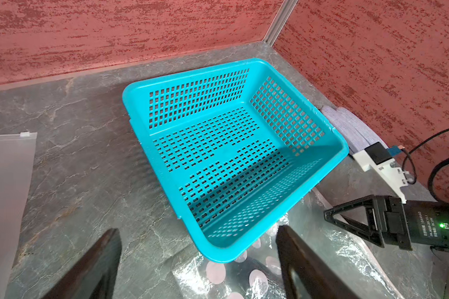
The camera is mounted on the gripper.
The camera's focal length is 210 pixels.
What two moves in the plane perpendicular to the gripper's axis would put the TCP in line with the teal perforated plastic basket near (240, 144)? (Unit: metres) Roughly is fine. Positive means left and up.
(-0.09, -0.16)
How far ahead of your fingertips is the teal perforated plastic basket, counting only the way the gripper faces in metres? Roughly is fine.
0.32
